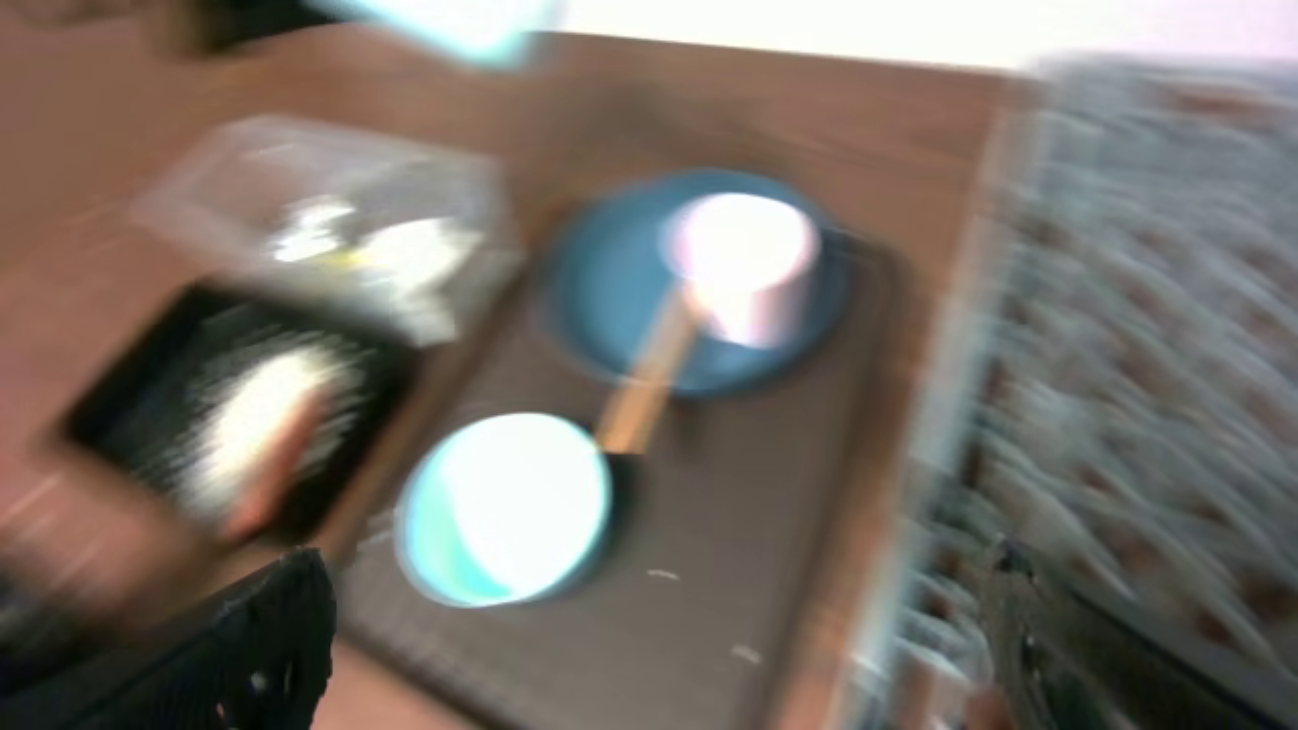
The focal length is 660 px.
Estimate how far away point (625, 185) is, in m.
0.604
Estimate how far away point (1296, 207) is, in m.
0.414
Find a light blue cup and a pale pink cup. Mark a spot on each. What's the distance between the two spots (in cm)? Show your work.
Light blue cup: pixel (501, 507), depth ≈ 44.0 cm
Pale pink cup: pixel (741, 242), depth ≈ 43.0 cm
Difference across the image ≈ 23.6 cm
Depth difference = 44.0 − 43.0 = 1.0 cm
Distance = √(difference across the image² + depth difference²) = √(23.6² + 1.0²) = 23.6 cm
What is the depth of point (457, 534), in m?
0.428
